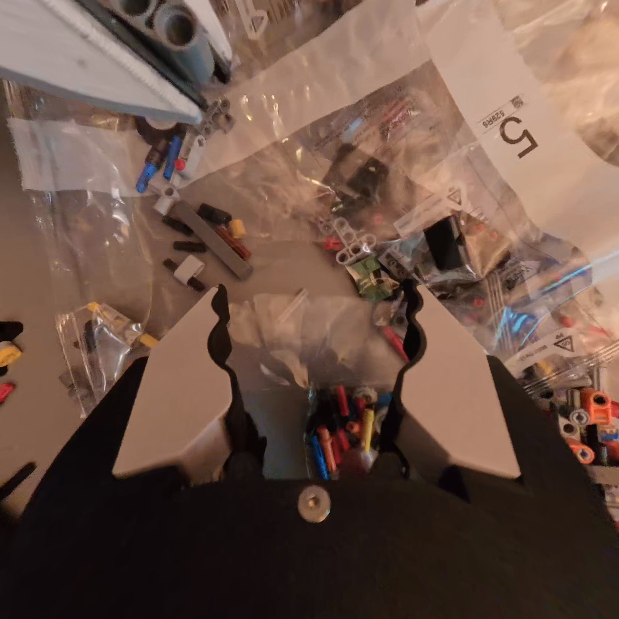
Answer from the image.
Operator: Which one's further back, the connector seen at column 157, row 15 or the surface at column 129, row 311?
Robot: surface at column 129, row 311
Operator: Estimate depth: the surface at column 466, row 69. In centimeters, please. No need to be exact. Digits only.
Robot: 13
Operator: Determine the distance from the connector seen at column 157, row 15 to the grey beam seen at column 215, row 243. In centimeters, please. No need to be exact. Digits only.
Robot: 11
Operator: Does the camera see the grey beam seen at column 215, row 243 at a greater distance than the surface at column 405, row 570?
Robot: yes
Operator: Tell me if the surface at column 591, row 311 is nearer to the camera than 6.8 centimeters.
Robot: no
